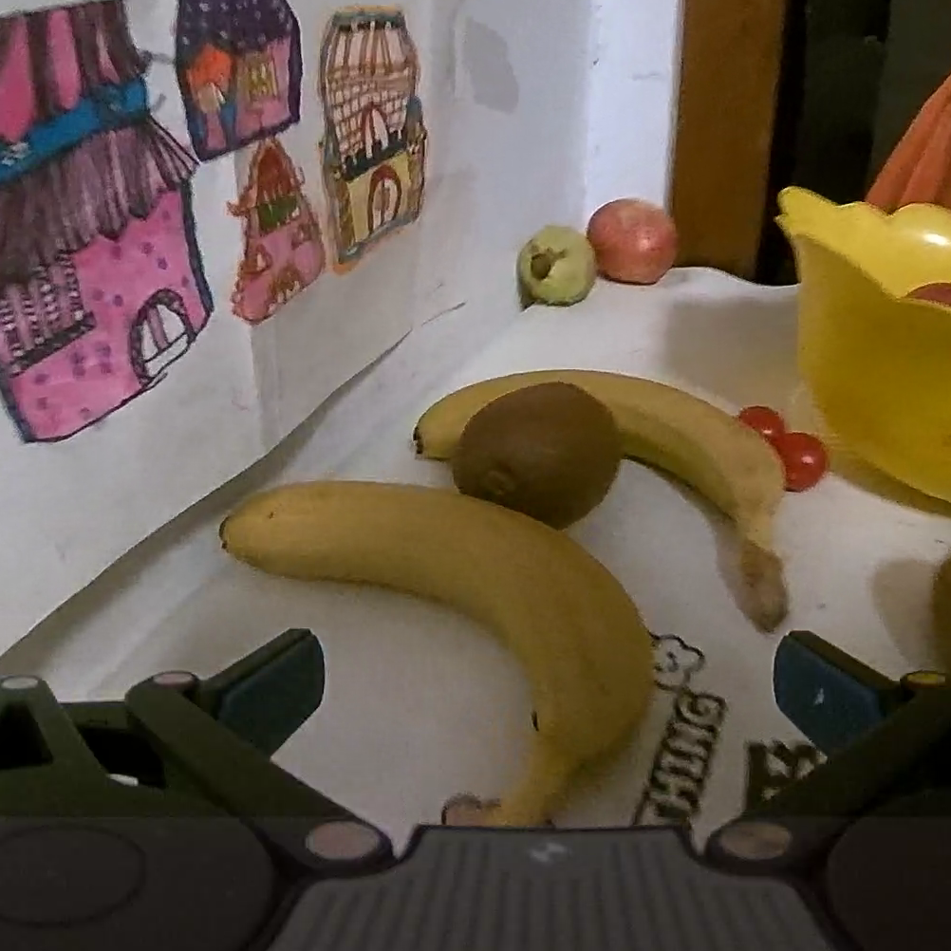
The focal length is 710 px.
What does the greenish fruit seen at column 555, row 263 measure across?
Answer: 5.2 centimeters
Not the pixel distance, the real one: how far is the greenish fruit seen at column 555, row 263 from the kiwi seen at column 540, row 452?
Answer: 23.4 centimeters
Looking at this photo, is the kiwi seen at column 540, row 452 or the greenish fruit seen at column 555, row 263 farther from where the picture was taken?
Answer: The greenish fruit
The banana seen at column 519, row 576 or the large round red apple seen at column 635, row 242, which one's closer?
Answer: The banana
